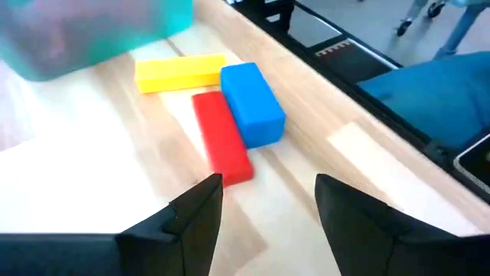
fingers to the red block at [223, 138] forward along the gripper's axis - 6.3 cm
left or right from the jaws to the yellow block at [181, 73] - left
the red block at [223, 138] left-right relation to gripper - left
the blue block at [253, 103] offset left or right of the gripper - left 0.6 cm
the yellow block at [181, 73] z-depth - 20.7 cm
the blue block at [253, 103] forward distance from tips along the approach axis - 7.3 cm
